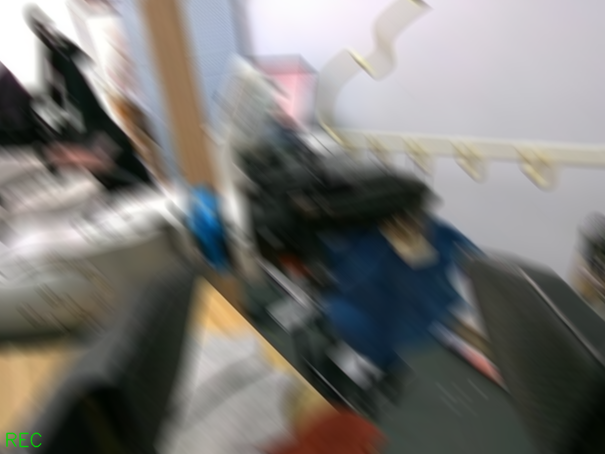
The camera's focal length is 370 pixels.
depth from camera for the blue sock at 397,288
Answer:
10.4 inches
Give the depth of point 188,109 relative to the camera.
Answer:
18.9 inches
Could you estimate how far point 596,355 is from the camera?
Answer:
2.3 inches
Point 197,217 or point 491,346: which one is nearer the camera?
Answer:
point 491,346
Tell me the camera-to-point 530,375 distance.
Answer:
2.9 inches
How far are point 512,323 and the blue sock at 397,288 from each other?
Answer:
7.3 inches
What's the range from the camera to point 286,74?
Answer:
49.2 inches
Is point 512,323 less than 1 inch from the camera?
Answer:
no
